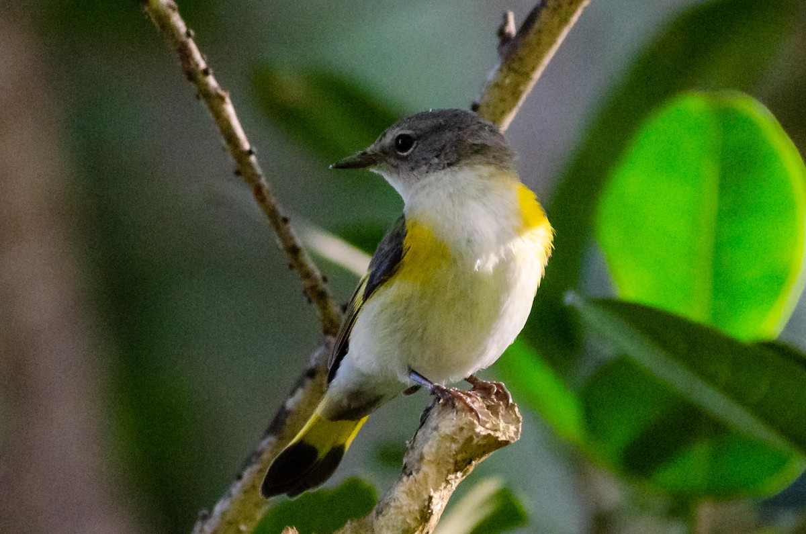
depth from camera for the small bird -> 0.296 m.
